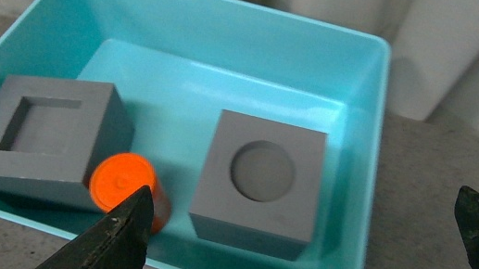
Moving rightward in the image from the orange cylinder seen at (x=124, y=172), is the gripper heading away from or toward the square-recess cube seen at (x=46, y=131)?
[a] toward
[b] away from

[b]

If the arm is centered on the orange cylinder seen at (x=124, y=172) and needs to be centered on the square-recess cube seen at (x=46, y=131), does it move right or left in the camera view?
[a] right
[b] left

[b]

